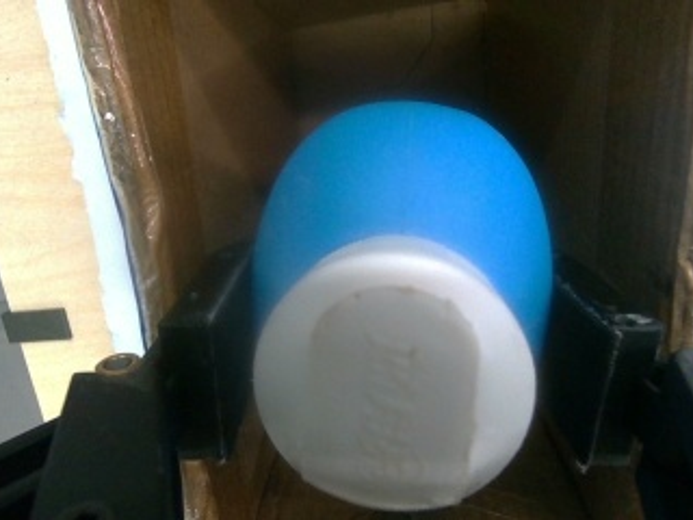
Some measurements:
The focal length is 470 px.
- Estimate the true distance between pixel [421, 360] and the white cap @ [397, 367]. I need it in millimeters. Return JSON.
- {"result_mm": 4}
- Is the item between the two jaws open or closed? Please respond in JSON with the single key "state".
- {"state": "closed"}
- How far away from the viewer does the blue bottle @ [401, 217] sit in millimeters? Return JSON.
- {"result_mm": 73}
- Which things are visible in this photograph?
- A blue bottle with a white cap, black gripper jaws and a brown box are visible.
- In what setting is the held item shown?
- Inside or above a brown box
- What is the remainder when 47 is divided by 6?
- The remainder when 47 is divided by 6 is 5.
- How far into the scene is the white cap @ [397, 367], counting from the camera in millimeters? Return JSON.
- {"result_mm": 67}
- what depth is pixel [1, 367] at
I need it in millimeters. Return JSON.
- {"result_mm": 1040}
